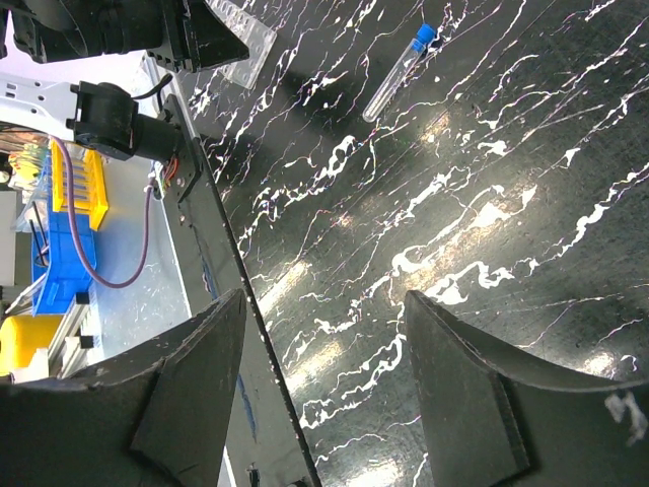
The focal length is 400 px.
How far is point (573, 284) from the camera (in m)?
0.23
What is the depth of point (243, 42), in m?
0.48
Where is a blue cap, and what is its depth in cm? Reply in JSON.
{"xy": [427, 35], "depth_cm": 31.6}
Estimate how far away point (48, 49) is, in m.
0.33
